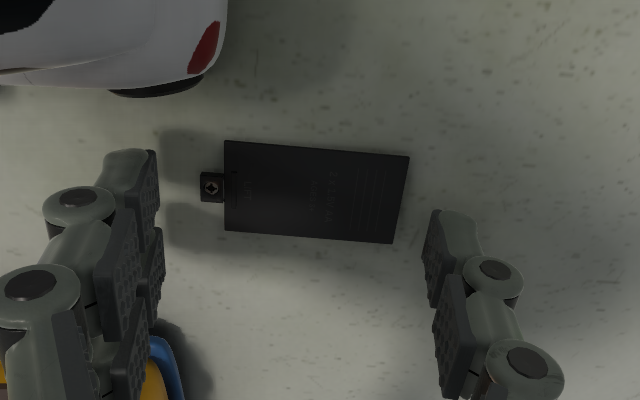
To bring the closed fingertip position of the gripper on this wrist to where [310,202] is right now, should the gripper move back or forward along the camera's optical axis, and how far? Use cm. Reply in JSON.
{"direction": "forward", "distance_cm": 1.9}

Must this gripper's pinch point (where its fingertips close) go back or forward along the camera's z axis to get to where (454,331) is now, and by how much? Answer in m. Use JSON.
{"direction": "back", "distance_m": 0.039}

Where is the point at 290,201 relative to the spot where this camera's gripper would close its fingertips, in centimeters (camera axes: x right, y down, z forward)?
(-0.3, -1.0, 1.9)

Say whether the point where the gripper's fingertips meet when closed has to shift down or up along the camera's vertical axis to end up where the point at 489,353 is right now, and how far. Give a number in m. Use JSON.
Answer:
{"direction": "down", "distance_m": 0.021}

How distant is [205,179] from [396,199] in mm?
64

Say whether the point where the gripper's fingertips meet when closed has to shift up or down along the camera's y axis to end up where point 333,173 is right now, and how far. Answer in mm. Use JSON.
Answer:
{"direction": "up", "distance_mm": 19}

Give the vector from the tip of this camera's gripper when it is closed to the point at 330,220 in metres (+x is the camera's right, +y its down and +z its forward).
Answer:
(0.011, -0.003, 0.023)

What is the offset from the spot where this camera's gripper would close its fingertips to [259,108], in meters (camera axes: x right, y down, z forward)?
(-0.012, -0.039, 0.005)

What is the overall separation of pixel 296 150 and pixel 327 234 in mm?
34

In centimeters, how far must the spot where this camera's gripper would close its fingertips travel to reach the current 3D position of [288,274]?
4.2

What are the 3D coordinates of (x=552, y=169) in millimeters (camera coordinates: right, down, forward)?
(78, -10, 162)

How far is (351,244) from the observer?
177 mm

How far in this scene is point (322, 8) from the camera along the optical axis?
0.447 ft

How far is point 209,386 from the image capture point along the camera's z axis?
21.4 cm

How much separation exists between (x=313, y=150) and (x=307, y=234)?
3.2 cm

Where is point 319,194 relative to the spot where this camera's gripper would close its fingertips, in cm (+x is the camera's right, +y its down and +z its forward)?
(0.7, -1.2, 1.8)

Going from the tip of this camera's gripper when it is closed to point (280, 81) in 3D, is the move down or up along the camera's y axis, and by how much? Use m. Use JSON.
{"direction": "up", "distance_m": 0.046}

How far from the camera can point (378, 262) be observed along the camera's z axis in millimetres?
181

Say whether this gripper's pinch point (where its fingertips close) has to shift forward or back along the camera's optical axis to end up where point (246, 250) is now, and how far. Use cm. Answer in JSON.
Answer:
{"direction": "forward", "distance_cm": 3.2}

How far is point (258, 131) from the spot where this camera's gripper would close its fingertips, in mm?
36
